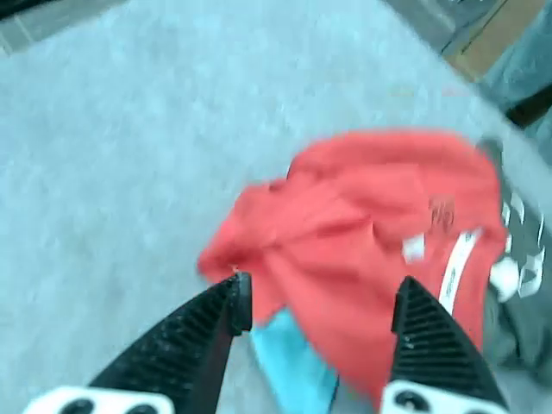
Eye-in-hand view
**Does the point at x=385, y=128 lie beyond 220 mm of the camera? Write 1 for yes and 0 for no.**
1

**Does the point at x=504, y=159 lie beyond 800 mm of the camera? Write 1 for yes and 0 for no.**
0

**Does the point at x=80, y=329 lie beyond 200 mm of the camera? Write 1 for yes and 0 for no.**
1

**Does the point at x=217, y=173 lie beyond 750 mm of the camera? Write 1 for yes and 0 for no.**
0

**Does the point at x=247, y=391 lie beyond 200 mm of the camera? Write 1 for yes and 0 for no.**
1

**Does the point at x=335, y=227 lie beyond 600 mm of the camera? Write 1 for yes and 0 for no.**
0

